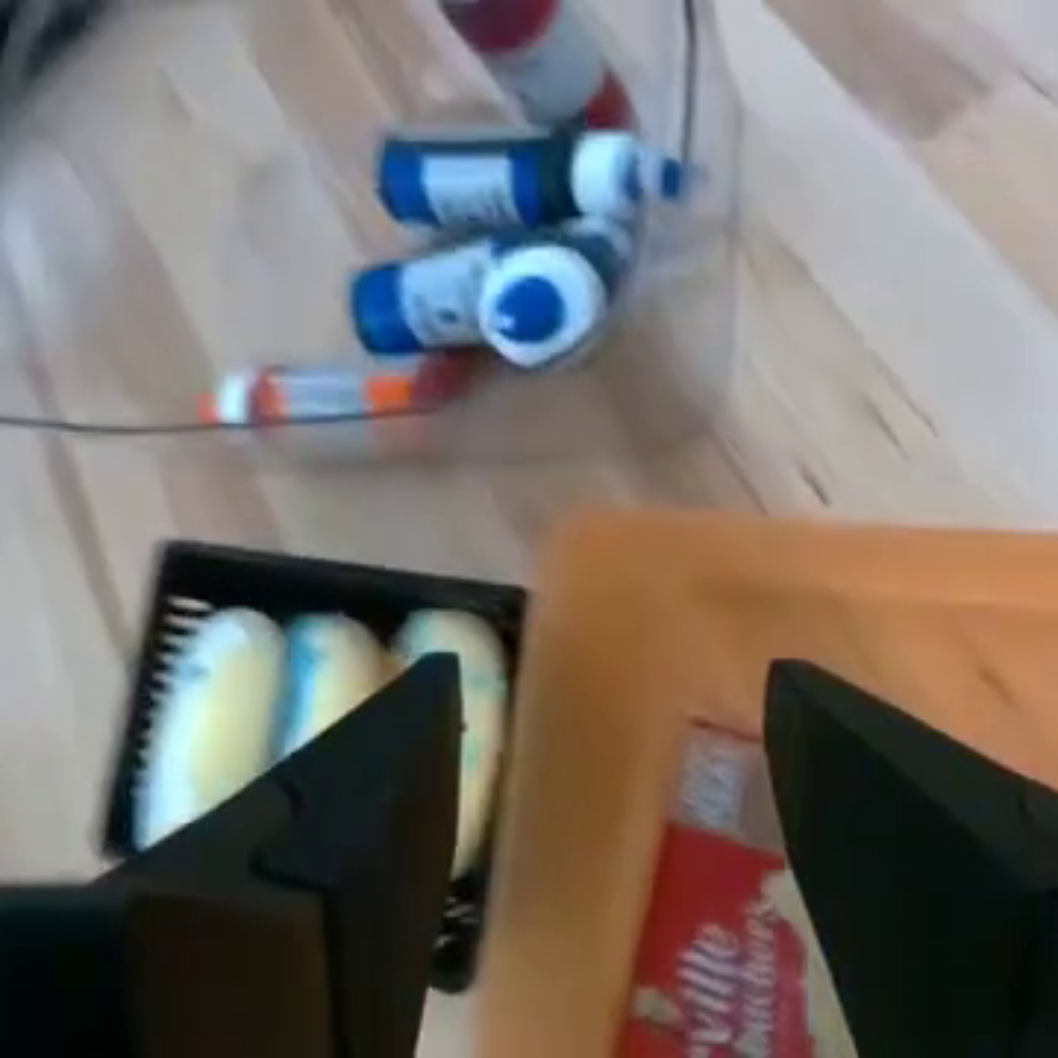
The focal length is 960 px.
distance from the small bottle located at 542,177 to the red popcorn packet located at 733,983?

10.1 inches

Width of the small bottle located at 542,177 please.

1.2 inches

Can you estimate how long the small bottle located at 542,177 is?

4.3 inches

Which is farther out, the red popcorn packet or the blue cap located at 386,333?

the blue cap

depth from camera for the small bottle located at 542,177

12.4 inches

